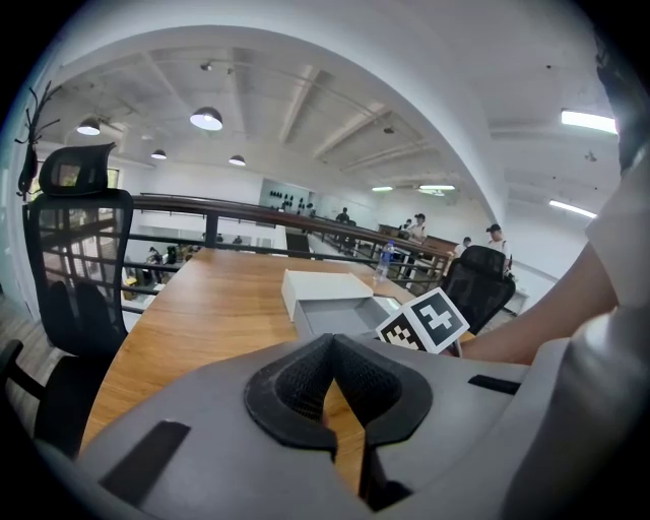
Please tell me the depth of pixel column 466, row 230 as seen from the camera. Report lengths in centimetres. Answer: The depth is 408.5 centimetres.
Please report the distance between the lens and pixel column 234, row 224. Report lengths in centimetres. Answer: Roughly 570.2 centimetres from the viewpoint.
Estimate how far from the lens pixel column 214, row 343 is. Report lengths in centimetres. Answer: Roughly 23.0 centimetres from the viewpoint.
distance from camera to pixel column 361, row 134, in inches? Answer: About 142.8 inches.
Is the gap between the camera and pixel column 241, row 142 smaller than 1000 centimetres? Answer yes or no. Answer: Yes.
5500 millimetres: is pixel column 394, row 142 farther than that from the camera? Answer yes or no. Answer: No.
